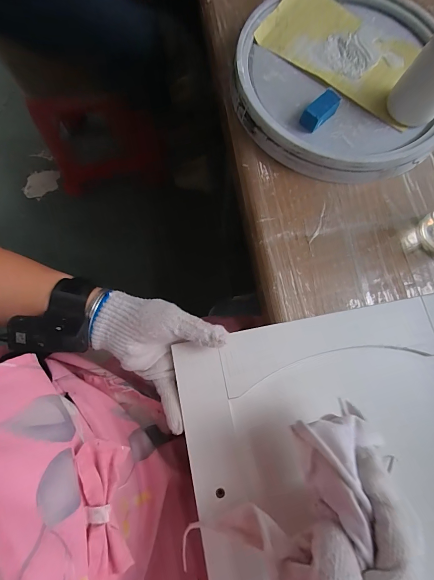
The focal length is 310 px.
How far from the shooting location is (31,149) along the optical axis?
1290mm

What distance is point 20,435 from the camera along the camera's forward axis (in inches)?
7.09

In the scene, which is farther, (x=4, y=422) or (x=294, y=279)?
(x=294, y=279)

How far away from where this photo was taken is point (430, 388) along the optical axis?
43.7 cm

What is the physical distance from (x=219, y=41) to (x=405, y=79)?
0.27m

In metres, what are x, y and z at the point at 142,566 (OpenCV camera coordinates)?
(-0.075, 0.278, 0.310)

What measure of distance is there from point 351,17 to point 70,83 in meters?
0.74

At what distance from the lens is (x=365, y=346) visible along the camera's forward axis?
33.8 centimetres

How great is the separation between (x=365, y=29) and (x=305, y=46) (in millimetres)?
95

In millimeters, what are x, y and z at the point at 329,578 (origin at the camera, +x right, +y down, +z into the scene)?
(68, 173, 185)

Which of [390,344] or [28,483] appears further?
[390,344]

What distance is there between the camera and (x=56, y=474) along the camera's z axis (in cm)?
18.8

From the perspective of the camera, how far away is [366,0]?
438 mm

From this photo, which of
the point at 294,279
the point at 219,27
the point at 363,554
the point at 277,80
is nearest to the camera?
the point at 363,554

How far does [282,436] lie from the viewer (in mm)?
323

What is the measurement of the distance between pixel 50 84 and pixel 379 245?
0.95 meters

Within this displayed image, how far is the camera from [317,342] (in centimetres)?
33.7

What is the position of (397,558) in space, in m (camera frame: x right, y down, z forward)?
(0.109, 0.162, 0.186)

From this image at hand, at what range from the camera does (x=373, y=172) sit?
0.38 m

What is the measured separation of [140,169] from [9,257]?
103.0cm

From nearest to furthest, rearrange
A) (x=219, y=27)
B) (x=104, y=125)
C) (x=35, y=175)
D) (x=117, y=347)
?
1. (x=117, y=347)
2. (x=219, y=27)
3. (x=104, y=125)
4. (x=35, y=175)

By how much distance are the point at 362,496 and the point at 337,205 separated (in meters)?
0.31

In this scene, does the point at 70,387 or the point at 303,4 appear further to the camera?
the point at 303,4
